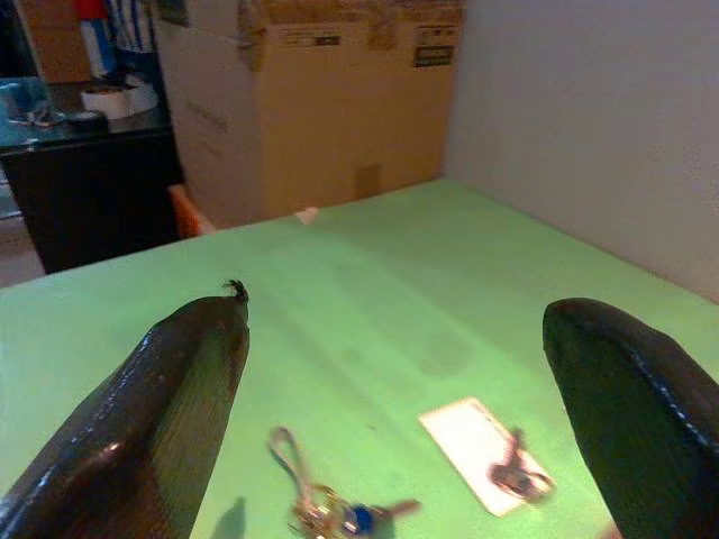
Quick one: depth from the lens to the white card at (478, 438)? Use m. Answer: Approximately 0.315 m.
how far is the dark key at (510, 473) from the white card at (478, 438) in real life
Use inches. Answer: 1.2 in
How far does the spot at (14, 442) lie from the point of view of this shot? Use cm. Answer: About 29.8 cm from the camera.
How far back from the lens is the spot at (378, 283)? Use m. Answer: The spot at (378, 283) sits about 0.476 m away.
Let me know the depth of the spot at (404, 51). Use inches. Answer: Roughly 23.0 in from the viewpoint.
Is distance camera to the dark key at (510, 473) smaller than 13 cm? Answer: nope
